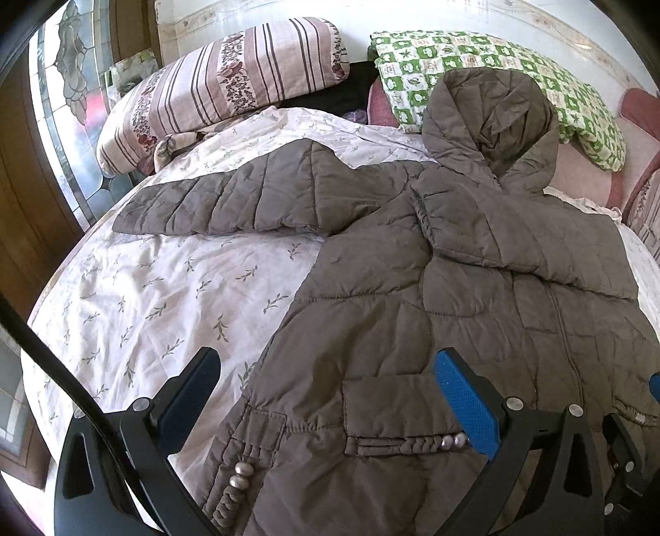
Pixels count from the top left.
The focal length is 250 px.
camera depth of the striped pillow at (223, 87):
17.3 inches
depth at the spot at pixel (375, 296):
8.2 inches
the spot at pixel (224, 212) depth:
11.7 inches
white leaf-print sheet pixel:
(144, 297)
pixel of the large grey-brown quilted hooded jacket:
(454, 289)
